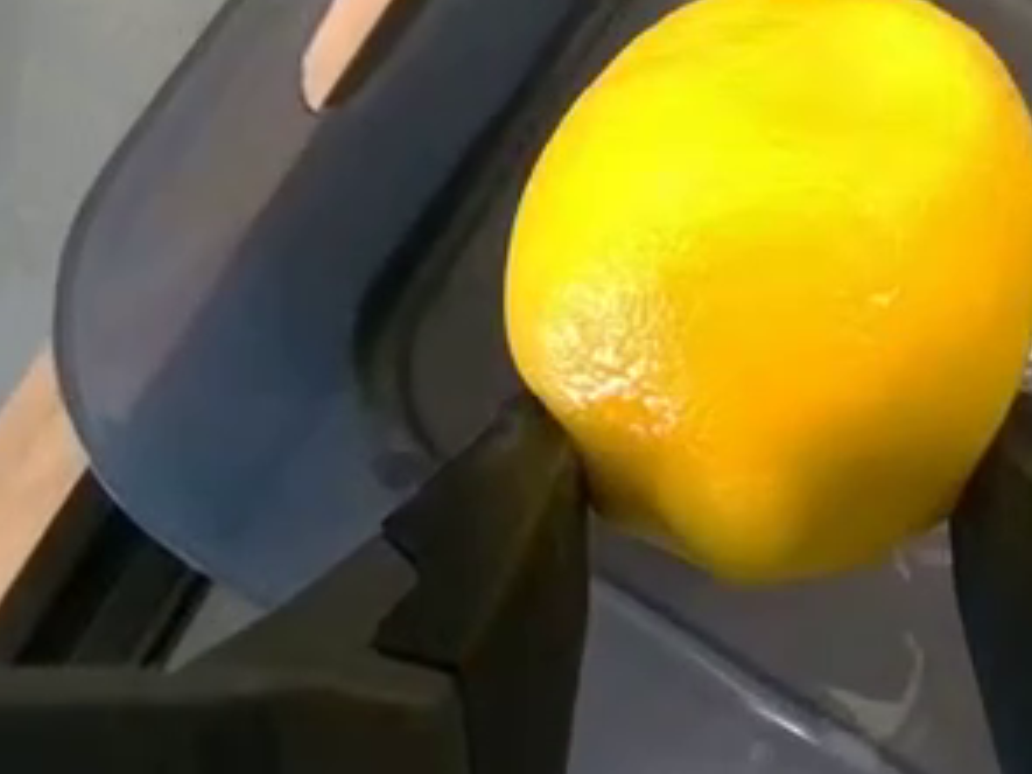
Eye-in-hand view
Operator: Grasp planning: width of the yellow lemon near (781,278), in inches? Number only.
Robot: 1.8
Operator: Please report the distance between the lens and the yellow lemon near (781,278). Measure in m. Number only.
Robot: 0.086
